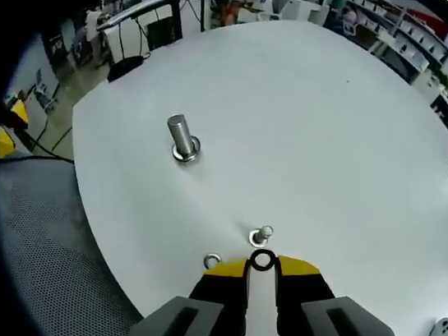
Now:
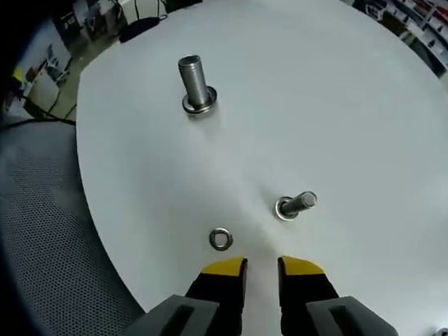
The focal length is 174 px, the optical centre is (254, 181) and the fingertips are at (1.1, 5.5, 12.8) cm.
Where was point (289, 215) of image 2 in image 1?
[260, 242]
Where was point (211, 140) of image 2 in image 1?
[198, 184]
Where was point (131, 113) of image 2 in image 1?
[126, 158]
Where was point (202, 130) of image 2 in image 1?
[190, 175]
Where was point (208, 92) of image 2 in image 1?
[192, 142]
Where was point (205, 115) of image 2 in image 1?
[192, 162]
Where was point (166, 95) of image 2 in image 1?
[156, 142]
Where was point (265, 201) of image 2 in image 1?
[242, 232]
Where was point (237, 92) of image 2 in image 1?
[219, 135]
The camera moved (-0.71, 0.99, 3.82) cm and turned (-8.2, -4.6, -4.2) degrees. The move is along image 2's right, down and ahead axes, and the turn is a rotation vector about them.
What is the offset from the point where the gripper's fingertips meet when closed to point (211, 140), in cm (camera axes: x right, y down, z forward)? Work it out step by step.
Same point in image 1: (198, 184)
Lens distortion: small
With the camera's turn undone = (198, 184) rotated by (8.2, 4.6, 4.2) degrees = (213, 156)
Parallax in y = 156 - 140 = 16 px
Pixels from centre = 156 - 181 = -25 px
Depth = (focal length * move down - pixels from centre * move ahead) / parallax = (174 * 0.99 - (-25) * 3.82) / 16 = (172.26 - (-95.5)) / 16 = 267.76 / 16 = 16.7 cm
Right of the camera ≈ -4.3 cm
Down from the camera ≈ -4.1 cm
From the fingertips = (right, down, depth) - fingertips = (-4.3, -4.1, 16.7) - (1.1, 5.5, 12.8) = (-5.4, -9.6, 3.9) cm
If I closed now, would that point be between the fingertips? no
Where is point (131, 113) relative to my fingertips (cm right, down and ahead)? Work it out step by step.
Same point in image 1: (126, 158)
Lens distortion: too large to triangulate
Depth by eye ≈ 16.5 cm
Right of the camera ≈ -15.4 cm
Down from the camera ≈ -8.5 cm
From the fingertips = (right, down, depth) - fingertips = (-15.4, -8.5, 16.5) - (1.1, 5.5, 12.8) = (-16.5, -14.0, 3.7) cm
If I closed now, would that point be between the fingertips? no
